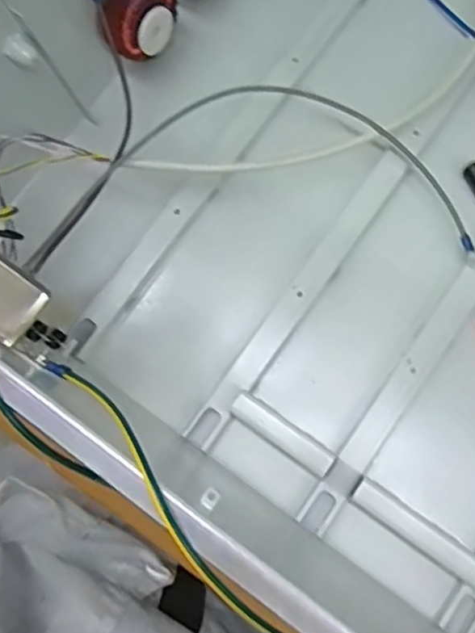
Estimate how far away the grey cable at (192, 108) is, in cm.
51.6
